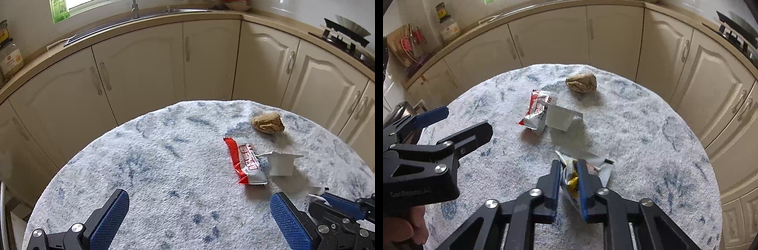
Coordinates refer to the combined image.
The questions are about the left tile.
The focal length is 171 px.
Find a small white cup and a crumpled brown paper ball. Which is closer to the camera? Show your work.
Small white cup: pixel (279, 164), depth ≈ 18.0 cm
Crumpled brown paper ball: pixel (268, 122), depth ≈ 22.0 cm
Depths: 18.0 < 22.0
Closer to the camera: small white cup
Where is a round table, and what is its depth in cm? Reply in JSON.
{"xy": [157, 171], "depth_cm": 19.2}
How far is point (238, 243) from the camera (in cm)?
13.9
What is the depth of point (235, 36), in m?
0.892
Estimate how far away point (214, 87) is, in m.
1.074
